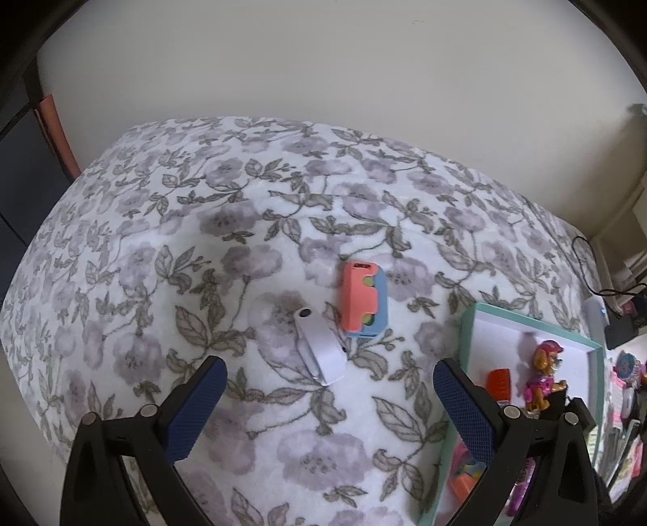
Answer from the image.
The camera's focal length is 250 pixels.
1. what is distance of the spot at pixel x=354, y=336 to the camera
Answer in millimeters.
Somewhere near 218 millimeters.
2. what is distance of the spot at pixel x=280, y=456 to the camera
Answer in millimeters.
Estimated at 168 millimeters.
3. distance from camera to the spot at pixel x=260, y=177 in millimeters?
Close to 317 millimeters.
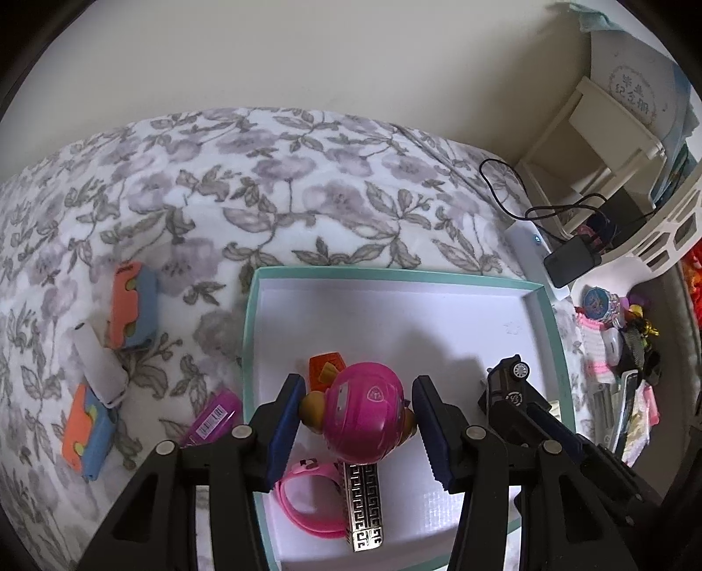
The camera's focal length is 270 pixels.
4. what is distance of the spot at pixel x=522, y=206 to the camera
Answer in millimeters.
Somewhere near 361 millimeters.
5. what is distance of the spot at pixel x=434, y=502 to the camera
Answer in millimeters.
Estimated at 165 millimeters.
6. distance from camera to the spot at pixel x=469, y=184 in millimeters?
Close to 332 millimeters.
